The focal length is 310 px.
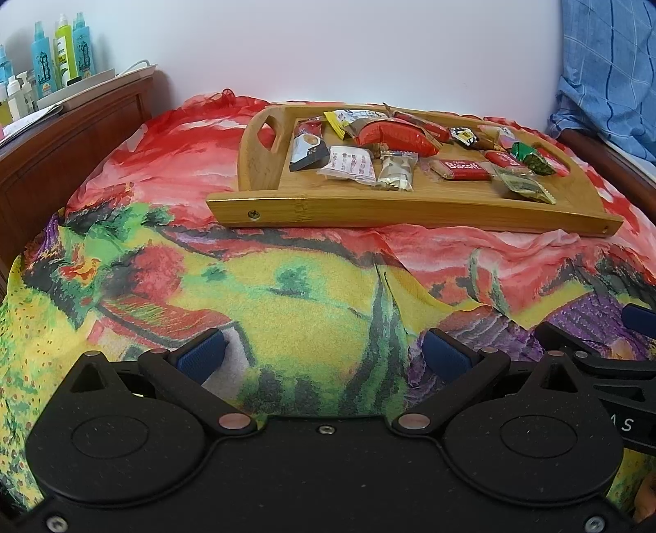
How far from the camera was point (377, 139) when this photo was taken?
26.0 cm

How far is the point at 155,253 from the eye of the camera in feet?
0.647

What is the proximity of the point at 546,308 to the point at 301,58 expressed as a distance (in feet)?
2.033

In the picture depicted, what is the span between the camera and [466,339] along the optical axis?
0.475 feet

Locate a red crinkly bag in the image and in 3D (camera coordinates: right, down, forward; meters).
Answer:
[394,135], at (0.062, -0.112, 0.260)

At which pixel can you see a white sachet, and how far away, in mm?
(351, 164), 230 mm

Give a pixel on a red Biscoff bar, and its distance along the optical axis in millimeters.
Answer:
[461,169], 254 millimeters

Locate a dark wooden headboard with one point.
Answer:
[62,144]

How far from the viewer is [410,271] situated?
18.4 cm

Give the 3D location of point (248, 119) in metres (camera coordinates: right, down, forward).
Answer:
(-0.116, -0.208, 0.416)

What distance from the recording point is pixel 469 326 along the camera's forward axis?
0.147 m

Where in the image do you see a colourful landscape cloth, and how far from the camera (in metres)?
(287, 287), 0.174 metres

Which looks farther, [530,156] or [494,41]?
[494,41]

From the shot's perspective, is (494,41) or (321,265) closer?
(321,265)

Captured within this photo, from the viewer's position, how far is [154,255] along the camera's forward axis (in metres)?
0.196

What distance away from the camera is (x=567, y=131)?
50.3cm

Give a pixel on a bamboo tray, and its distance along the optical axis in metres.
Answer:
[349, 209], 0.196 metres

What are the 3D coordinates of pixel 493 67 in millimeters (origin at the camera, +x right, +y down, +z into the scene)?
(382, -436, 518)

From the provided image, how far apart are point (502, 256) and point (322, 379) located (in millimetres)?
147

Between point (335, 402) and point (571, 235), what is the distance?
9.21 inches

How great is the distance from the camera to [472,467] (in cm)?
4.2

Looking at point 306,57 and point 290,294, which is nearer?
point 290,294

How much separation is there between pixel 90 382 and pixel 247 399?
0.075m
